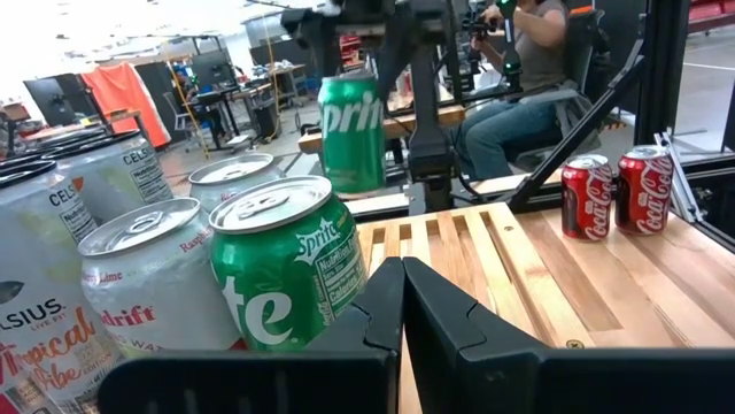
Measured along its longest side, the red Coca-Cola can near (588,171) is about 12.9 centimeters.
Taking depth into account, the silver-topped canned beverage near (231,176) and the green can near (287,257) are 10.3 centimeters apart.
